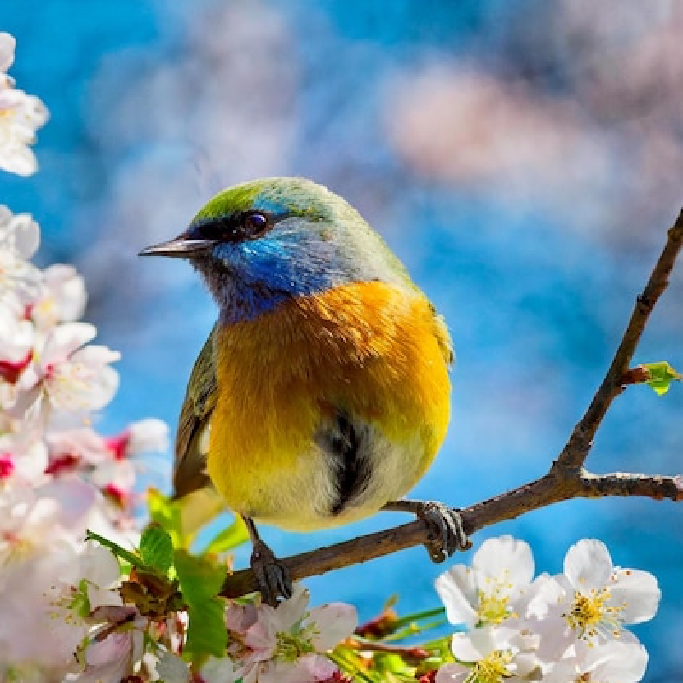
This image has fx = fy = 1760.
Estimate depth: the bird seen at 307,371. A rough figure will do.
approx. 40 cm
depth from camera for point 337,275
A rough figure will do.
approx. 43 cm
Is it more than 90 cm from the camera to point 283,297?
no
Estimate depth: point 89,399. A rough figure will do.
approx. 40 cm
